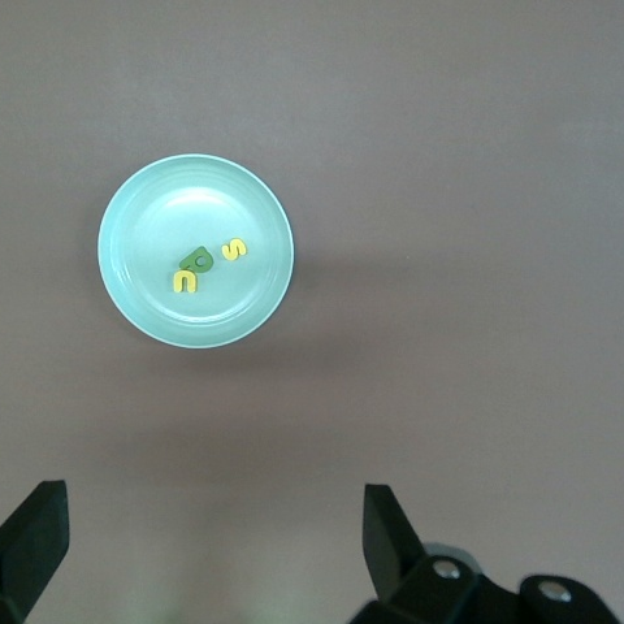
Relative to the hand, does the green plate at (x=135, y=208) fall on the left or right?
left
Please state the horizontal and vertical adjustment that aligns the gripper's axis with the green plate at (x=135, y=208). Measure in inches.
4.2 left, 5.0 up
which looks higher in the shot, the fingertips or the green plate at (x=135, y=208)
the green plate at (x=135, y=208)
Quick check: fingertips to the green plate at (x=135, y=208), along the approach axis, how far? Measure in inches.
14.6
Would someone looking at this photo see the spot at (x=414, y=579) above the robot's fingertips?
no
